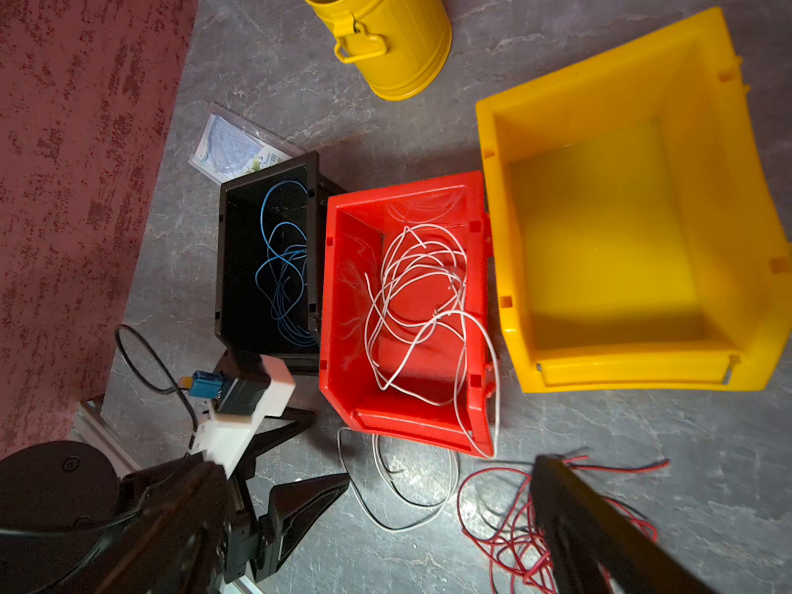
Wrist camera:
Question: If this photo were flipped top to bottom, which half would the black bin at (246,328) appear in, left or right?
Answer: left

Question: Suppose a fan blew on the black bin at (246,328) from the side that faces away from the centre of the picture. Which way would it get pushed, left or right?
Answer: right

Question: Should the operator aim the camera further left or right to push the yellow bin at (649,283) out of the frame sooner?
Answer: left

